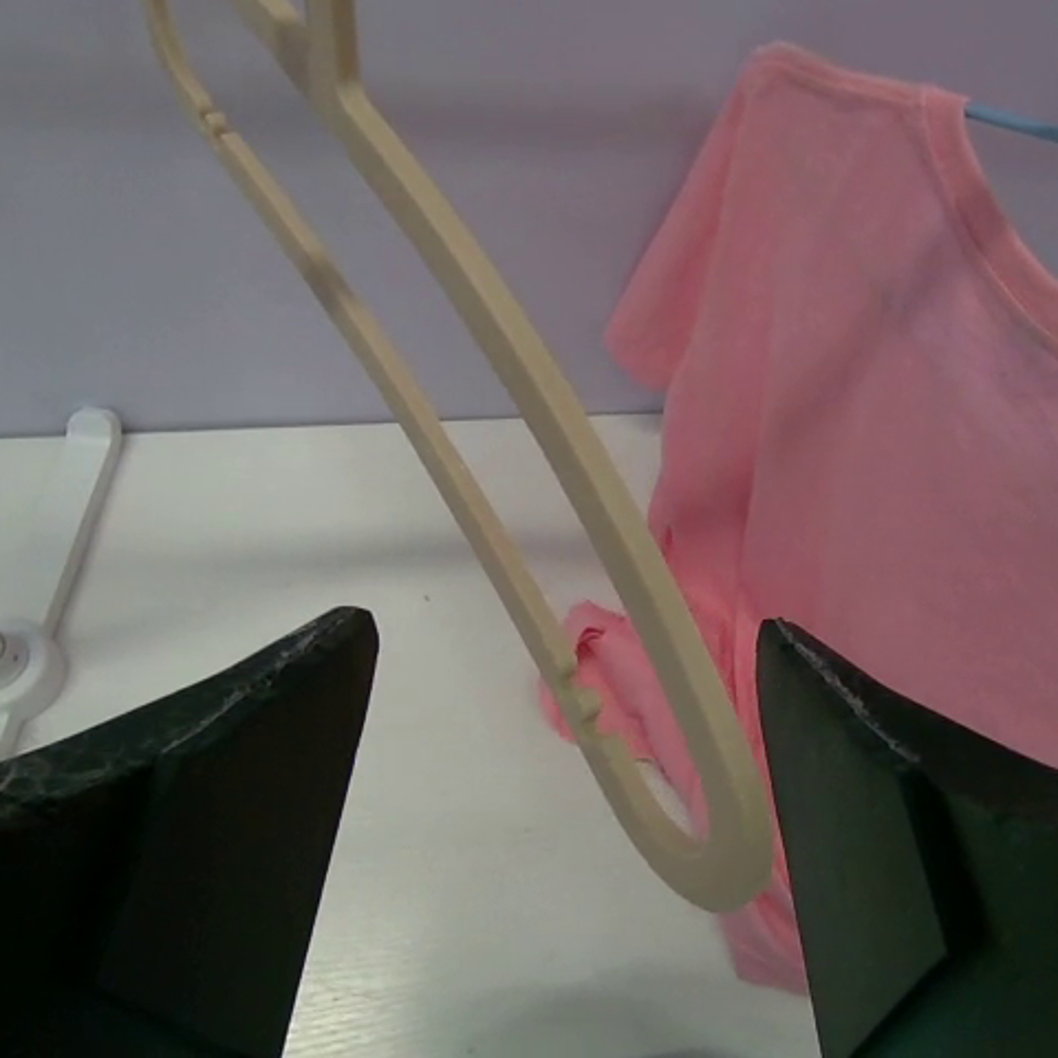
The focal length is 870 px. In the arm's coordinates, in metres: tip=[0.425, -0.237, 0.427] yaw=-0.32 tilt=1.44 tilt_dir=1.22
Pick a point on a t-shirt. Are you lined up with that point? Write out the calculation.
T-shirt: pixel (1023, 508)
Spot straight below the gripper: (457, 940)
Offset right in the picture ≈ 0.187 m
Offset up in the picture ≈ 0.117 m
Picture right, in the arm's axes = (cos(yaw), sin(yaw)) = (cos(-0.32), sin(-0.32)) = (0.949, -0.315)
Picture up, in the arm's axes = (-sin(yaw), cos(yaw)) = (0.315, 0.949)
Move = offset right * picture right + offset up * picture up = 0.187 * (0.949, -0.315) + 0.117 * (0.315, 0.949) = (0.214, 0.052) m
New position = tip + move = (0.425, -0.237) + (0.214, 0.052) = (0.639, -0.185) m
Length of the move = sqrt(0.214^2 + 0.052^2) = 0.220 m
Lined up (within 0.02 m)? 0.220 >= 0.02, so no
